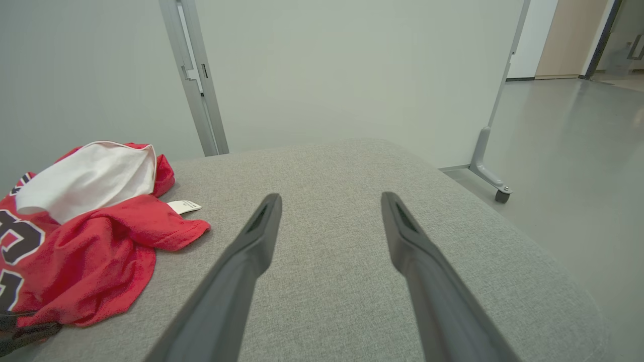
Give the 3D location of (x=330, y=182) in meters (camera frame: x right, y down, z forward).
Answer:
(0.015, 0.004, 0.377)

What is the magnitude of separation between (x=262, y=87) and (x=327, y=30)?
0.241 meters

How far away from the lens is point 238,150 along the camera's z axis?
2.618 ft

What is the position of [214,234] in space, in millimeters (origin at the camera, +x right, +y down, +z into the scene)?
(-120, 62, 279)

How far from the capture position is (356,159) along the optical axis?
0.452 m

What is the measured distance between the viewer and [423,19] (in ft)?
2.371

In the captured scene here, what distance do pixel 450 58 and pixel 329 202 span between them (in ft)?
2.486

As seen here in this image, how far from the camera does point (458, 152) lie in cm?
100.8

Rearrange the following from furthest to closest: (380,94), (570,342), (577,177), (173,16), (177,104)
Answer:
(577,177), (380,94), (177,104), (173,16), (570,342)

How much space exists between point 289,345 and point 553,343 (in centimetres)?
21.6

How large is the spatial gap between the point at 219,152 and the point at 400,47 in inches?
25.64

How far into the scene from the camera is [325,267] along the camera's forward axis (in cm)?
24.4

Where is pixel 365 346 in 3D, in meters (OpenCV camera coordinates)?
(0.034, 0.129, 0.189)

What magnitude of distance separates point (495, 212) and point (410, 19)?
0.643 m

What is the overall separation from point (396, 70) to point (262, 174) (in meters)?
0.615

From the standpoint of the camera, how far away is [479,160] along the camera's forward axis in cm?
102.5

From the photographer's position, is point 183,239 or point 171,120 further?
point 171,120

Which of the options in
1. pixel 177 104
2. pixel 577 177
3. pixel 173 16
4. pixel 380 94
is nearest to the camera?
pixel 173 16

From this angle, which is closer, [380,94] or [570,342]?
[570,342]

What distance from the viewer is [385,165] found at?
43.3 centimetres

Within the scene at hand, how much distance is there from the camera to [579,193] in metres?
0.982

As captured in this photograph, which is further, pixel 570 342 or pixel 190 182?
pixel 190 182

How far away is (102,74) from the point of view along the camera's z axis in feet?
1.989
